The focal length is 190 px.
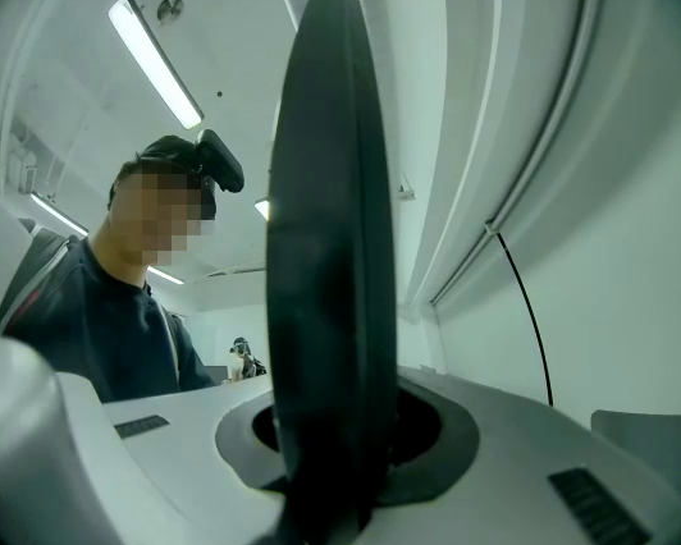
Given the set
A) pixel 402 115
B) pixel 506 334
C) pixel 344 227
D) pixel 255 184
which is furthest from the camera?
pixel 255 184

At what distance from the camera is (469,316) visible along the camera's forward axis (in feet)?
4.589

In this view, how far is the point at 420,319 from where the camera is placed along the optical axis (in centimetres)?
245.4

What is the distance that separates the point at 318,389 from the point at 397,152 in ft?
3.107

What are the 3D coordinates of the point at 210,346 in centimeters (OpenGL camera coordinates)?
(-306.7, -175.0, -397.9)

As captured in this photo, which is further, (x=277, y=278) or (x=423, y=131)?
(x=423, y=131)

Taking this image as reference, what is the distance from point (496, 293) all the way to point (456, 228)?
0.472 metres

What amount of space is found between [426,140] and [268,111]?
156.7 centimetres

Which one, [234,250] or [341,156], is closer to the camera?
[341,156]

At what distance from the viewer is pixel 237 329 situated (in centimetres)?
401.8

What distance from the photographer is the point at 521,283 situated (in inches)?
28.99

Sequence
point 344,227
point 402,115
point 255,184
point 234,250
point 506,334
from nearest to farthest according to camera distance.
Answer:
point 344,227 < point 402,115 < point 506,334 < point 255,184 < point 234,250

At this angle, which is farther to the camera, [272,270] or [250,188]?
[250,188]

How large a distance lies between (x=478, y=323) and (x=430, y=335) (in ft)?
3.675

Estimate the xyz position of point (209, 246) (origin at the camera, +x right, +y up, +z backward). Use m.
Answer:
(-2.514, 0.488, -3.312)

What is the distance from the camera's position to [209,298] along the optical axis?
431.0 centimetres

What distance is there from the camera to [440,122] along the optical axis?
0.559 metres

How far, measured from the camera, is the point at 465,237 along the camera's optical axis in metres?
1.047

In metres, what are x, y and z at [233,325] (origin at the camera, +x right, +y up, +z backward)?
(-2.429, -1.216, -4.054)

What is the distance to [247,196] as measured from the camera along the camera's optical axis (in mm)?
2378

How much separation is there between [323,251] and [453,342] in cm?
226.1

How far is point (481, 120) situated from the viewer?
1.505 ft

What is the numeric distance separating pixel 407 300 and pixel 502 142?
99.95 inches
